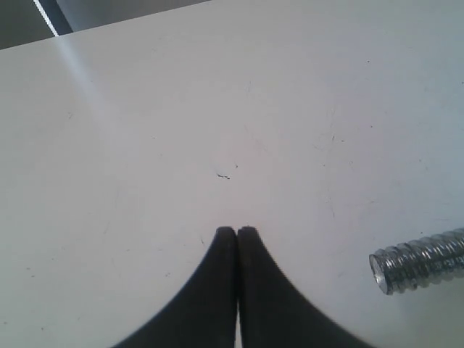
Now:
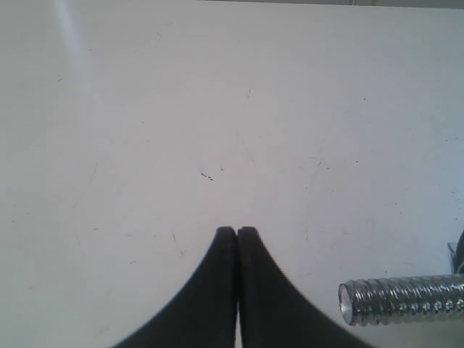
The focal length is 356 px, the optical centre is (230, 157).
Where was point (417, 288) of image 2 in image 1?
[450, 243]
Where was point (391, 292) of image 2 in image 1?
[423, 253]
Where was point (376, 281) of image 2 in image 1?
[405, 245]
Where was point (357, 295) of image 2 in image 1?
[388, 263]
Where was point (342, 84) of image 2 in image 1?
[341, 52]
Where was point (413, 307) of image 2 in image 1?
[449, 263]
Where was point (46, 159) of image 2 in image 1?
[69, 194]
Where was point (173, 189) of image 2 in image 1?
[192, 196]
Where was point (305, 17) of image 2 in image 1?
out of view
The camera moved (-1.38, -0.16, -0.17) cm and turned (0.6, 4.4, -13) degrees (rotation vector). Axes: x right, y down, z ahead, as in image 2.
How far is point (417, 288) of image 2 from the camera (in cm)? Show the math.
Match in image 1: (450, 243)
Lens distortion: small
Without the rotation = (450, 243) rotated by (-0.6, -4.4, 13) degrees = (391, 286)
Shift in x = 391 - 417 = -26 px
Pixels from centre = 391 - 230 = 161 px
Depth = (focal length * move right - pixels from centre * move ahead) / shift = (356 * (-1.38) - 161 * (-0.17)) / (-26) = (-491.28 - (-27.37)) / (-26) = -463.91 / (-26) = 17.8 cm
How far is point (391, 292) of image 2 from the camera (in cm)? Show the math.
Match in image 1: (423, 253)
Lens distortion: small
Without the rotation = (423, 253) rotated by (-0.6, -4.4, 13) degrees = (364, 290)
Shift in x = 364 - 391 = -27 px
Pixels from centre = 364 - 230 = 134 px
Depth = (focal length * move right - pixels from centre * move ahead) / shift = (356 * (-1.38) - 134 * (-0.17)) / (-27) = (-491.28 - (-22.78)) / (-27) = -468.5 / (-27) = 17.4 cm
